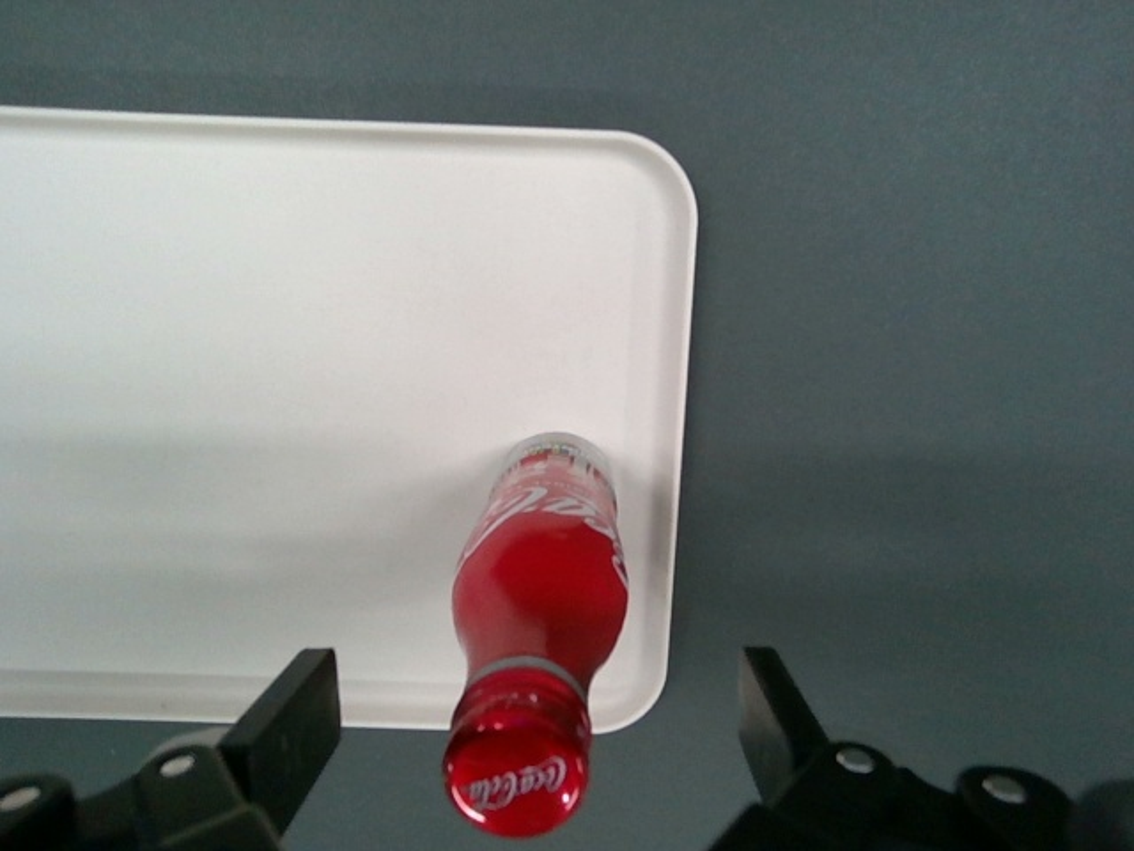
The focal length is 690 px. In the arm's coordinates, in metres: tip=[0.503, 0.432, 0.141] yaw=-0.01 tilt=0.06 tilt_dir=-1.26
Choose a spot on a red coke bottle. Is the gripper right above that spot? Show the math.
Red coke bottle: at (541, 575)
Going straight down, the gripper lands at: (532, 660)
Offset right in the picture ≈ 0.001 m
Offset up in the picture ≈ 0.011 m
Picture right, in the arm's axes = (cos(yaw), sin(yaw)) = (cos(-0.01), sin(-0.01)) = (1.000, -0.010)
Picture up, in the arm's axes = (-sin(yaw), cos(yaw)) = (0.010, 1.000)
Move = offset right * picture right + offset up * picture up = 0.001 * (1.000, -0.010) + 0.011 * (0.010, 1.000) = (0.001, 0.011) m
New position = tip + move = (0.503, 0.432) + (0.001, 0.011) = (0.504, 0.443) m
Distance to move = sqrt(0.001^2 + 0.011^2) = 0.011 m
Lined up (within 0.02 m)? 0.011 < 0.02, so yes
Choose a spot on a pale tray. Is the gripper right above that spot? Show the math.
Pale tray: at (268, 355)
Going straight down, the gripper lands at: (532, 660)
Offset right in the picture ≈ -0.120 m
Offset up in the picture ≈ 0.059 m
Picture right, in the arm's axes = (cos(yaw), sin(yaw)) = (cos(-0.01), sin(-0.01)) = (1.000, -0.010)
Picture up, in the arm's axes = (-sin(yaw), cos(yaw)) = (0.010, 1.000)
Move = offset right * picture right + offset up * picture up = -0.120 * (1.000, -0.010) + 0.059 * (0.010, 1.000) = (-0.119, 0.060) m
New position = tip + move = (0.503, 0.432) + (-0.119, 0.060) = (0.384, 0.492) m
Distance to move = sqrt((-0.119)^2 + 0.060^2) = 0.133 m
Lined up (within 0.02 m)? 0.133 >= 0.02, so no
